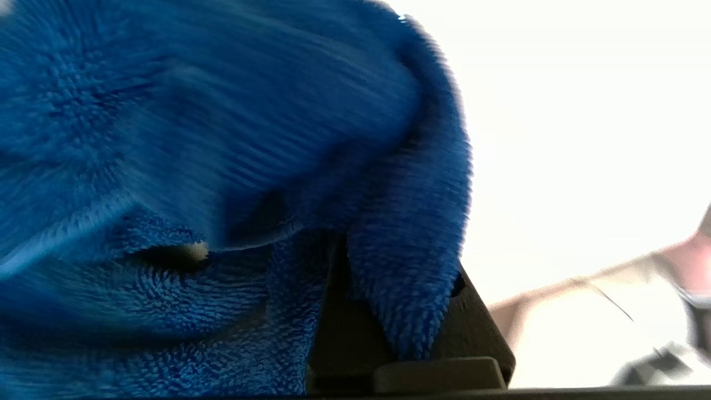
<question>From the camera, how far is point (446, 38)? Roughly is fine.</question>
<answer>159 millimeters</answer>
